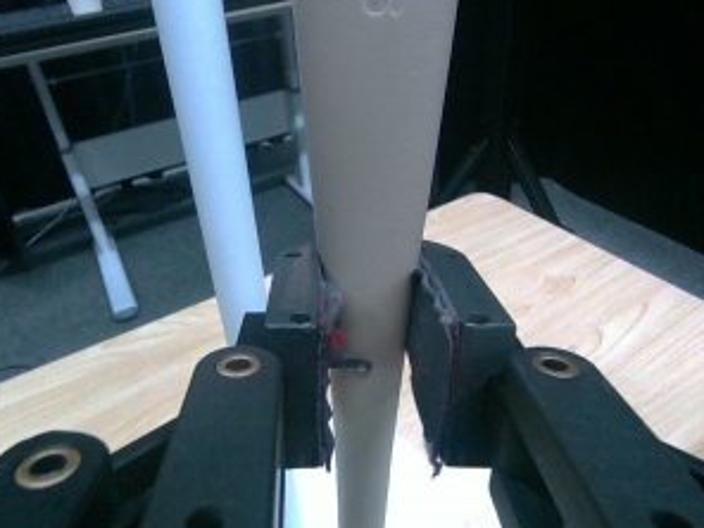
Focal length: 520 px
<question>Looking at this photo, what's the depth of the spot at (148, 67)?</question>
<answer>It's about 163.3 centimeters away.</answer>
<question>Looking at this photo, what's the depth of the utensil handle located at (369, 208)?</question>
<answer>It's about 8.3 centimeters away.</answer>
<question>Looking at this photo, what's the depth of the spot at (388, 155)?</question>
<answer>It's about 7.8 centimeters away.</answer>
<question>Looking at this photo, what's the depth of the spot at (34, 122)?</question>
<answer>It's about 173.3 centimeters away.</answer>
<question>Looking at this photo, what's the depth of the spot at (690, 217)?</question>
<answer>It's about 143.0 centimeters away.</answer>
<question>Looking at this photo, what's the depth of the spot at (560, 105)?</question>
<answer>It's about 161.1 centimeters away.</answer>
